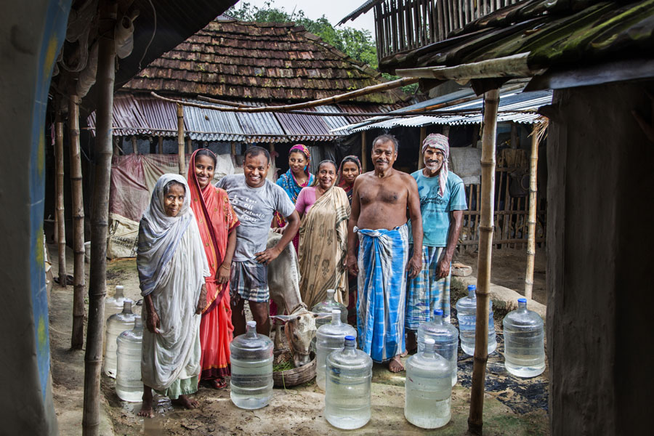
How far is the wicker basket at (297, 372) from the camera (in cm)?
413.7
